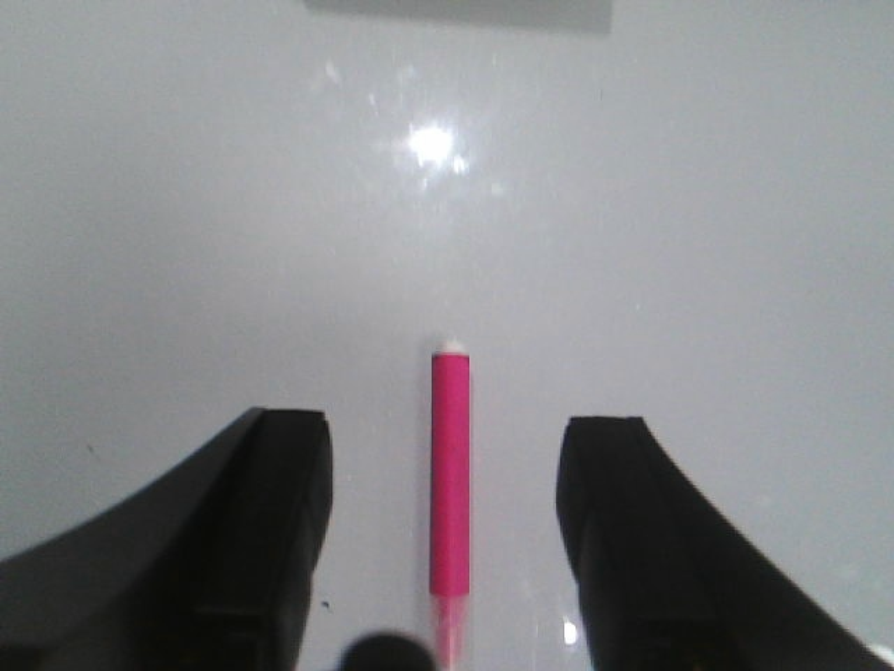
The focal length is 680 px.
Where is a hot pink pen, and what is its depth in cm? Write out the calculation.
Pixel: (451, 475)
Endpoints: (430, 508), (470, 508)
Apparent size = 470 − 430 = 40 px
Physical size ≈ 1.6 cm
Distance = focal length × physical size / apparent size = 680 × 1.6 / 40 = 27.2 cm
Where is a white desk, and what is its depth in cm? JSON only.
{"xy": [671, 210], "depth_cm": 29.9}
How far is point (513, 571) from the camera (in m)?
0.27
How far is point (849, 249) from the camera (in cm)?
28.9
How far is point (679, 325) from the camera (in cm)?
28.6
